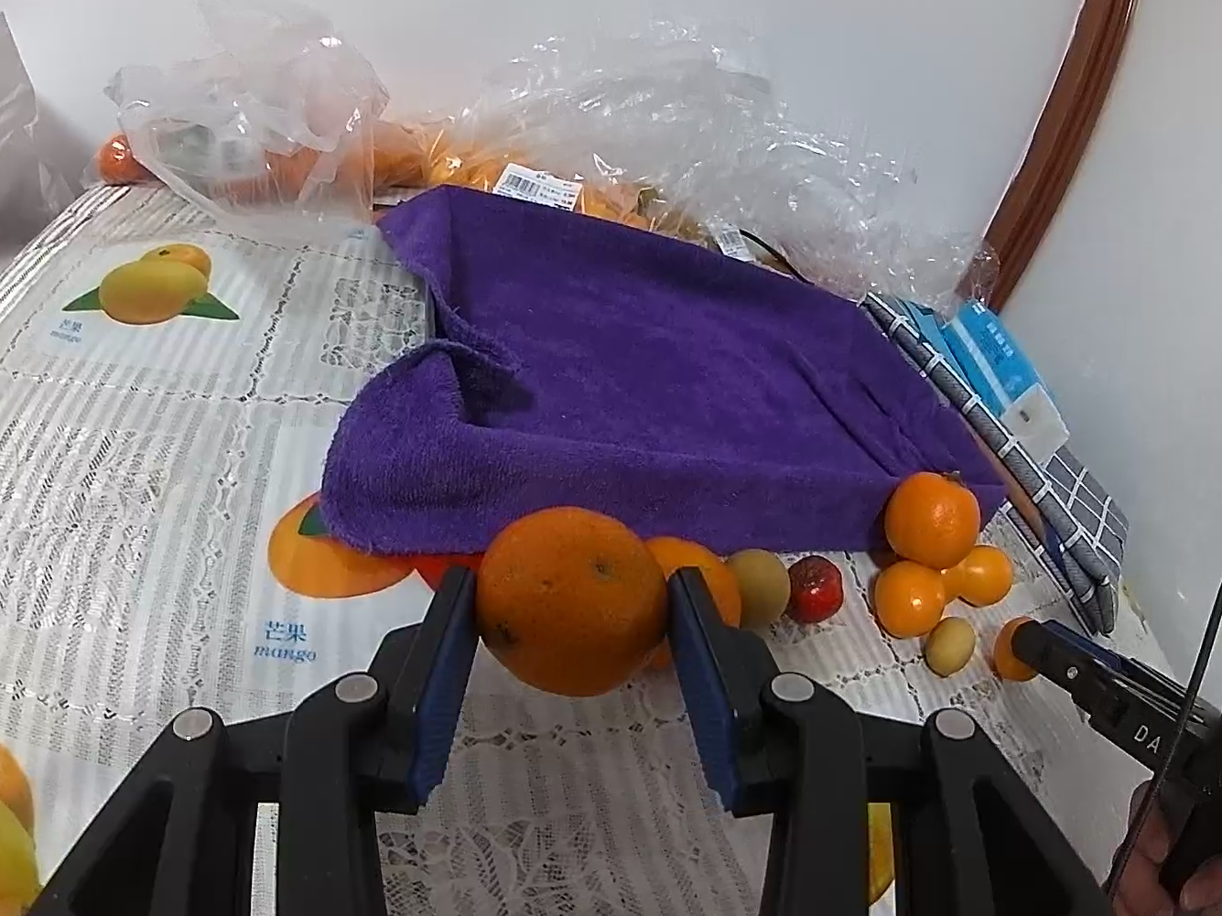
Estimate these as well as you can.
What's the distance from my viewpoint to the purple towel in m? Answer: 0.268 m.
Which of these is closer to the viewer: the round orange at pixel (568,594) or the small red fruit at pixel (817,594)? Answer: The round orange.
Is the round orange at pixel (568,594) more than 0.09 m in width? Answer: No.
